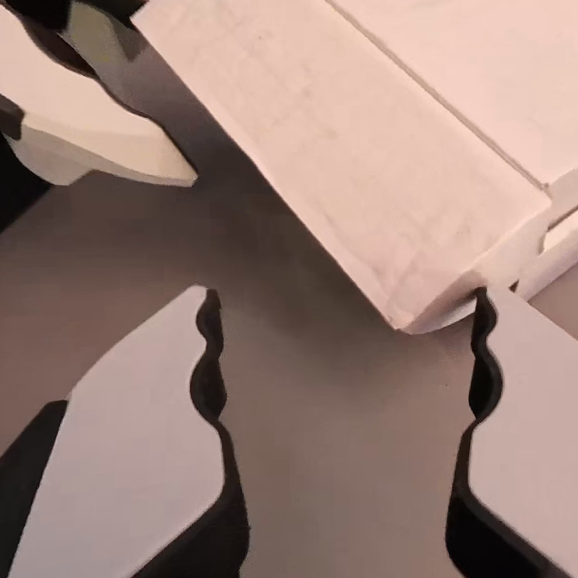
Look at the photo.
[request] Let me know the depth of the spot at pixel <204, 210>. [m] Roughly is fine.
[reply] 0.26 m
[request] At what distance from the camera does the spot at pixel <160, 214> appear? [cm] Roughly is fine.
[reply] 27 cm
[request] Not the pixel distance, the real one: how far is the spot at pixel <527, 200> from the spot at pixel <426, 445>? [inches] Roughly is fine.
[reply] 4 in
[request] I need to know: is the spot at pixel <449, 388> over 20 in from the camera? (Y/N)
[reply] N
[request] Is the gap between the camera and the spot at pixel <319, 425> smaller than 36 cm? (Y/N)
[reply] Y
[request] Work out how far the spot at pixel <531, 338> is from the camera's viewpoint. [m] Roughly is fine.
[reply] 0.10 m
